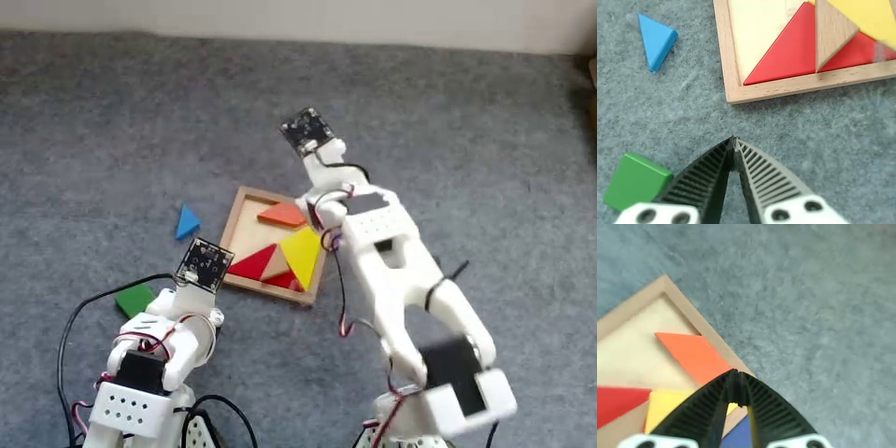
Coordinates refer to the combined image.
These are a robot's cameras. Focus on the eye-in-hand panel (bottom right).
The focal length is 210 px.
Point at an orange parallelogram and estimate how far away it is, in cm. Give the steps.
Position in the image: (691, 352)
Edges: (679, 363), (706, 340)
Apparent span = √((706 - 679)² + (363 - 340)²) = 35 px
Actual span ≈ 2.6 cm
Distance from the camera = focal length · actual span / apparent span = 210 · 2.6 / 35 = 15.6 cm
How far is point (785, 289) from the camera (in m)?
0.186
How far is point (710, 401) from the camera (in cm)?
9.6
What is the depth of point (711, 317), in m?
0.171
